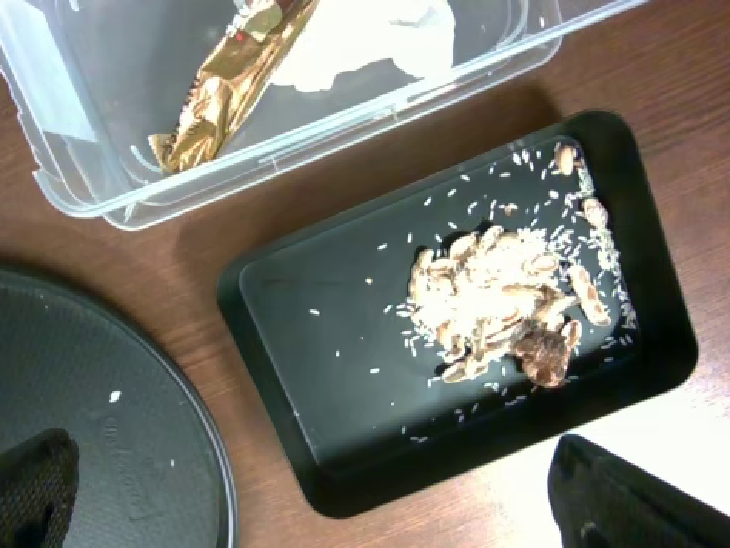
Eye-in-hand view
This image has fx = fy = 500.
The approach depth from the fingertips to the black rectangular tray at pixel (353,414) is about 8 in.
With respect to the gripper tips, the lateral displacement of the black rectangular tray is 1 in to the right.
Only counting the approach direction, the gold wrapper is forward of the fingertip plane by 9 in.
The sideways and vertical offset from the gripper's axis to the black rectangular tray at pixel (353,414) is 1 in to the right and 7 in down.
